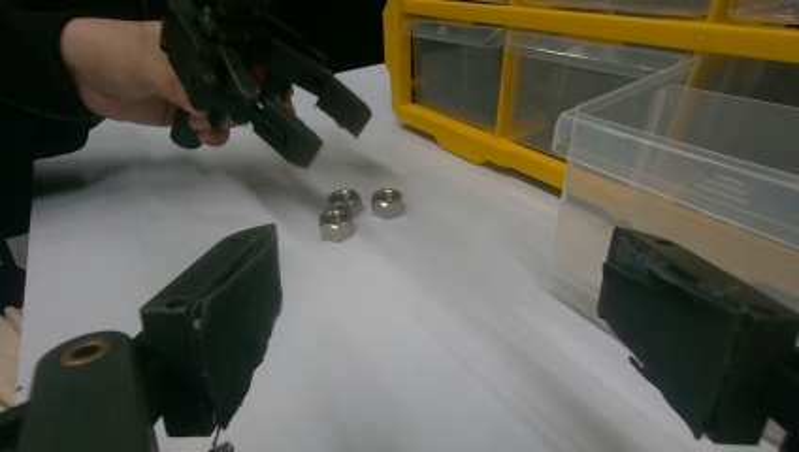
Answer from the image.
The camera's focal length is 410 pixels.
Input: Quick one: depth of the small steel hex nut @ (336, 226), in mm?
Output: 257 millimeters
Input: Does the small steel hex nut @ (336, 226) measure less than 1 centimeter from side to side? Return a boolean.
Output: false
